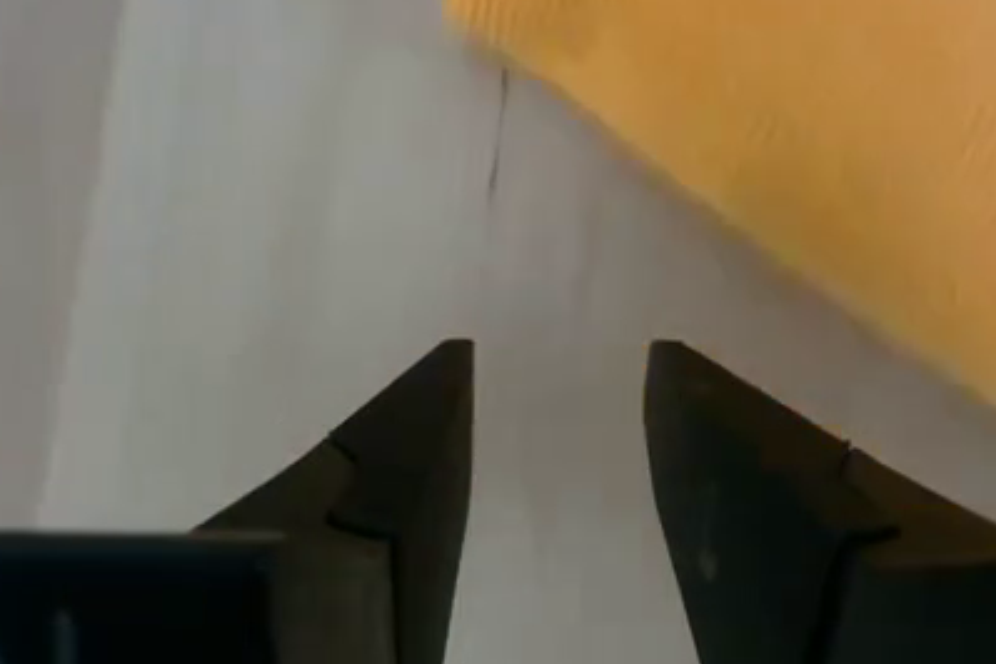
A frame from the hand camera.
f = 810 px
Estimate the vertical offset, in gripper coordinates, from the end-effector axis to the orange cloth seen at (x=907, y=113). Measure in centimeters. up 3.3 centimeters
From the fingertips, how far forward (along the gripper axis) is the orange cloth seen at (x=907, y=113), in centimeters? approximately 2.4 centimeters
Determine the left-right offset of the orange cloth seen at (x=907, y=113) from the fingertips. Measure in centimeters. right 5.3 centimeters
